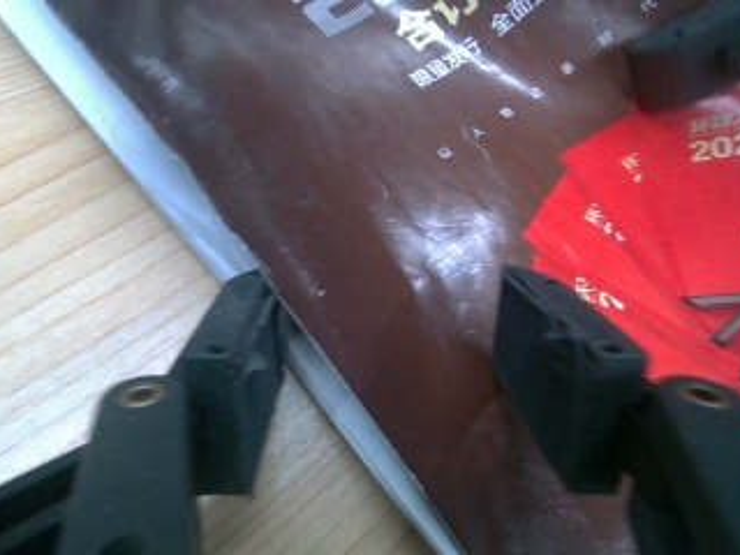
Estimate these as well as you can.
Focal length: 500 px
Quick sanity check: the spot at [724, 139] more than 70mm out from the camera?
yes
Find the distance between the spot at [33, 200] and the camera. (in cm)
12cm
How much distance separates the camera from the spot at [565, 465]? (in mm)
73mm
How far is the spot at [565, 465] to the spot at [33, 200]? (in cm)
13cm
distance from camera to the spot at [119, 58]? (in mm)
124mm
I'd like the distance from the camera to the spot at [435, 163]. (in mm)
131mm
